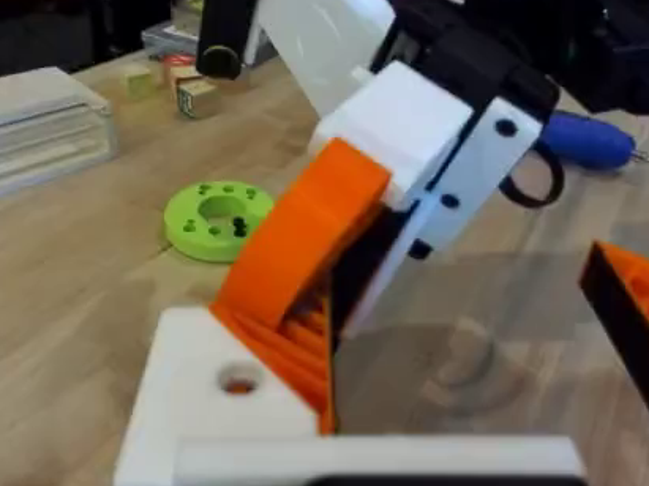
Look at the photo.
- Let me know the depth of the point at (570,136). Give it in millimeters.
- 574 mm
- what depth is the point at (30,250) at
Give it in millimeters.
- 424 mm
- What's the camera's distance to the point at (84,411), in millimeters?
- 322 mm
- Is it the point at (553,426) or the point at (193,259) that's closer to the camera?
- The point at (553,426)
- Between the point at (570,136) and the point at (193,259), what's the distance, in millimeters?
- 391 mm
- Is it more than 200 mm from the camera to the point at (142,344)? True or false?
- True
